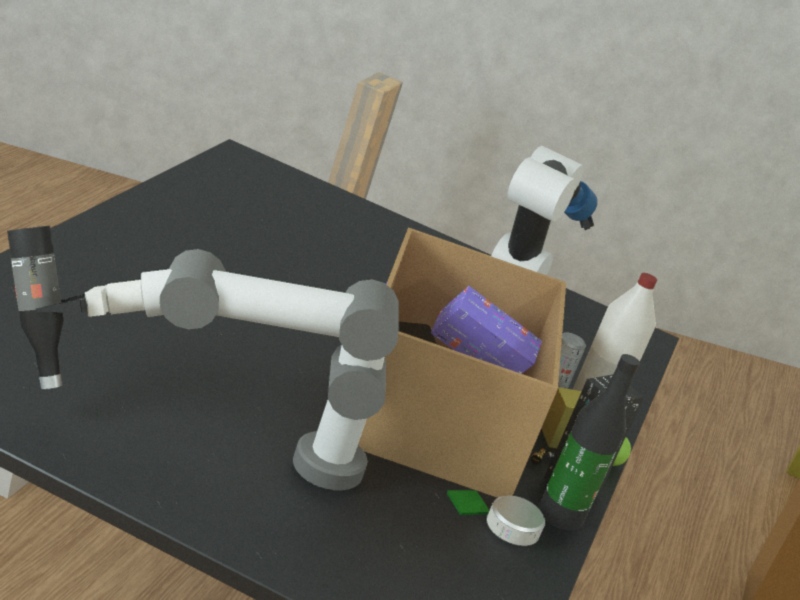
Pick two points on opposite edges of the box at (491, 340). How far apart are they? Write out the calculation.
Real size ≈ 17.8 cm
Endpoints: (445, 306), (528, 368)
Apparent size = √((528 - 445)² + (368 - 306)²) = 104 px
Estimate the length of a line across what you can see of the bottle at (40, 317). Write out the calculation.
Real size ≈ 23.1 cm
Endpoints: (28, 228), (51, 387)
Apparent size = √((51 - 28)² + (387 - 228)²) = 161 px
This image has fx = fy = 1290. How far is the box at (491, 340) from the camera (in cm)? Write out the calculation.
Distance = focal length · real size / apparent size = 1290 · 17.8 / 104 = 220.8 cm
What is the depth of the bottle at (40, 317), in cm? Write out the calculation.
Distance = focal length · real size / apparent size = 1290 · 23.1 / 161 = 185.1 cm
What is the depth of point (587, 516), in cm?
208.4
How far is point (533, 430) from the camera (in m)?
1.99
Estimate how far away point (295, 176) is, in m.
2.93
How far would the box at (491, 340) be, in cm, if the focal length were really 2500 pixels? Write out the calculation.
Distance = focal length · real size / apparent size = 2500 · 17.8 / 104 = 427.9 cm
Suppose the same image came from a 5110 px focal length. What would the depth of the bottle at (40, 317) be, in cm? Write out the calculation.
Distance = focal length · real size / apparent size = 5110 · 23.1 / 161 = 733.2 cm
